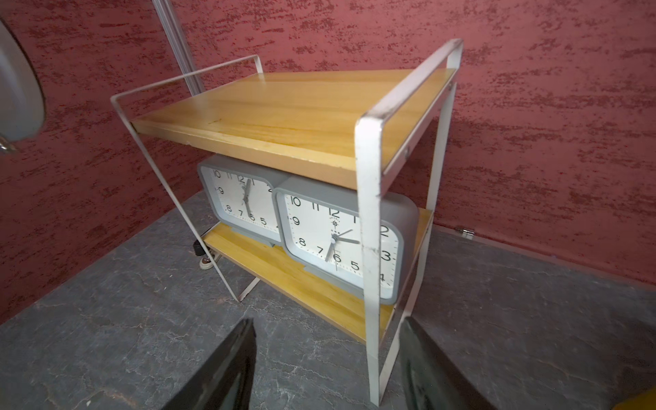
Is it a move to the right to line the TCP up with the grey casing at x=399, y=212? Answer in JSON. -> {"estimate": true}
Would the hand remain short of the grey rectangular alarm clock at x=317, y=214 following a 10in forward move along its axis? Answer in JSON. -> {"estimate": false}
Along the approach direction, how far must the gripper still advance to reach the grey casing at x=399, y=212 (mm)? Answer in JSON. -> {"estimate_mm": 106}
